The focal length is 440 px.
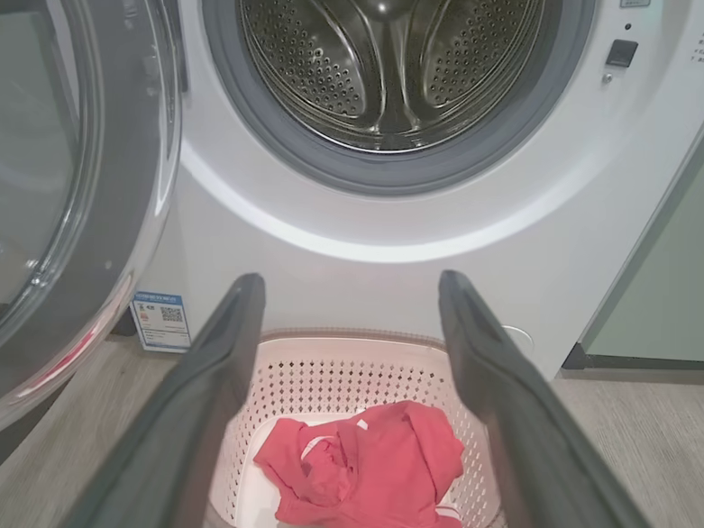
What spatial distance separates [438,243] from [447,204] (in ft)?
0.170

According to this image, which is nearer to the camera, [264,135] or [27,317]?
[27,317]

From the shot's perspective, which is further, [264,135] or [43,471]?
[43,471]

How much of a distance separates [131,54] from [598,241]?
19.21 inches

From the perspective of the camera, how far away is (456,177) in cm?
47.8

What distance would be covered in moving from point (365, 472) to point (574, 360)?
457mm

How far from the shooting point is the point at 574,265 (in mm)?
523

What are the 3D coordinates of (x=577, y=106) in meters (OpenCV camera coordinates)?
(0.222, -0.155, 0.425)

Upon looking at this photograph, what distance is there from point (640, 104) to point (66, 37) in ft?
1.551

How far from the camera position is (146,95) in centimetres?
27.1

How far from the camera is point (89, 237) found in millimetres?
311

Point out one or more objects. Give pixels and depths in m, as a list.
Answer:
- basket [347,361]: 0.576 m

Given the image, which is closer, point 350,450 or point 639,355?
point 350,450

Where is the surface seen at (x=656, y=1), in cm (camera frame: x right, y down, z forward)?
(26.3, -22.8, 36.3)

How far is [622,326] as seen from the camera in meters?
0.606

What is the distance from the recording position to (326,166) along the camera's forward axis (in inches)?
18.88

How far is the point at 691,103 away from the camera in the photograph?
397 mm

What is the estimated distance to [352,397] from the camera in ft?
1.993
